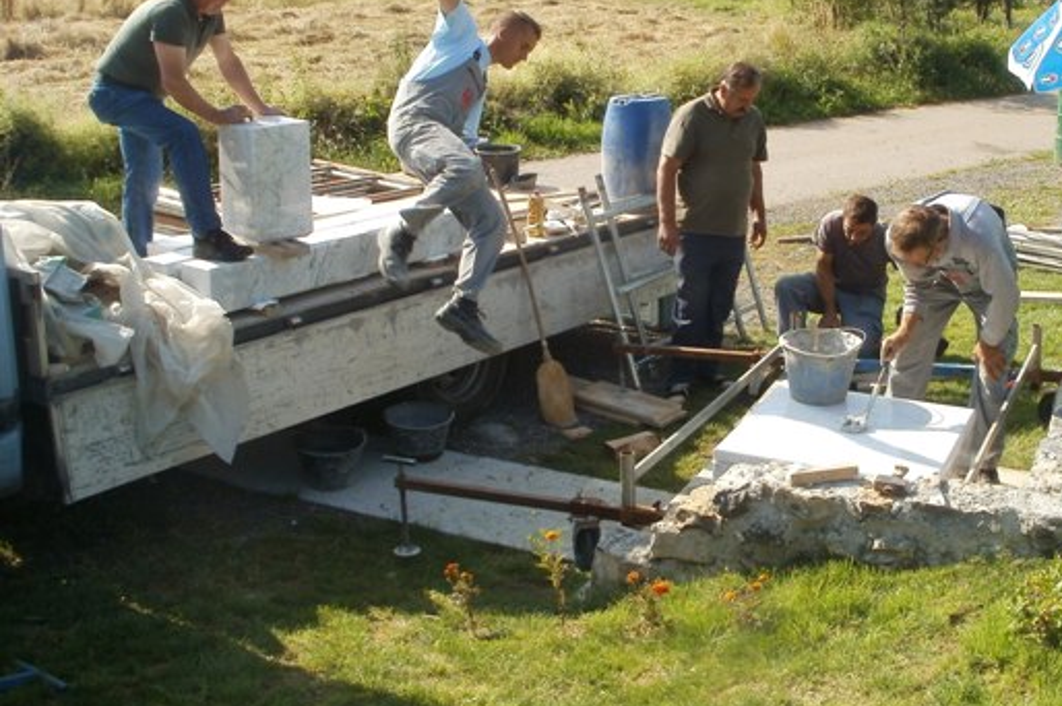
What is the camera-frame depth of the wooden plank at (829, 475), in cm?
526.6
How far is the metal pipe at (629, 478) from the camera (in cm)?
562.9
